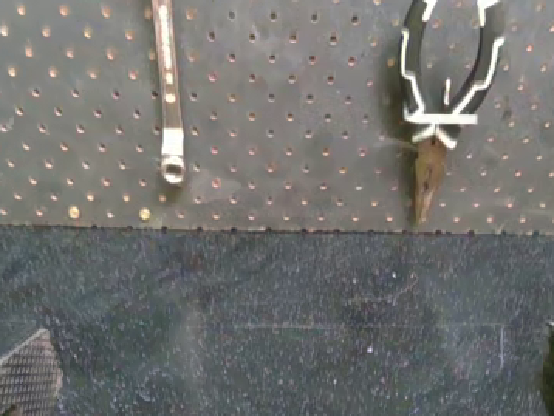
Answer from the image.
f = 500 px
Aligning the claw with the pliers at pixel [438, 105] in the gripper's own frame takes 8.8 centimeters right and 3.9 centimeters down.
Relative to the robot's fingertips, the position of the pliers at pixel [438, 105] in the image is higher.
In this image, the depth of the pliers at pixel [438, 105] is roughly 34.2 centimeters.
